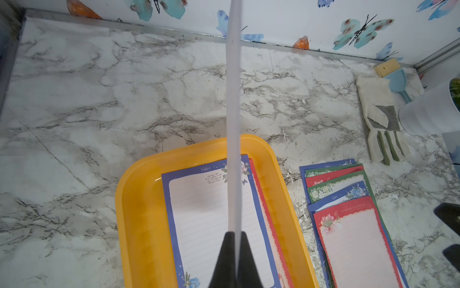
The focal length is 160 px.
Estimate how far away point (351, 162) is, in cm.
41.5
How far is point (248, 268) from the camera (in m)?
0.07
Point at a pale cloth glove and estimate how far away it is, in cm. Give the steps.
Pixel: (385, 139)
Edges: (374, 77), (390, 154)
Size in the image = √((390 − 374)² + (154 − 77)²) = 79 px
Real size ≈ 23.0 cm
Distance from the camera = focal length × real size ÷ size in the image = 160 × 23.0 ÷ 79 = 46.6 cm
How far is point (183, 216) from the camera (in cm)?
28.4
